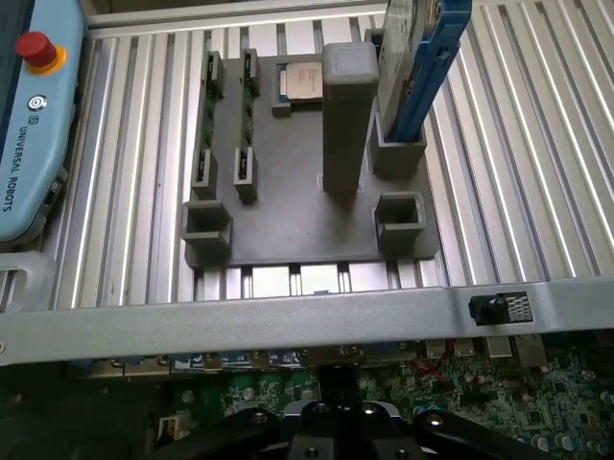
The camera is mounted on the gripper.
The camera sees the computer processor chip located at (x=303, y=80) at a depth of 35.7 cm.
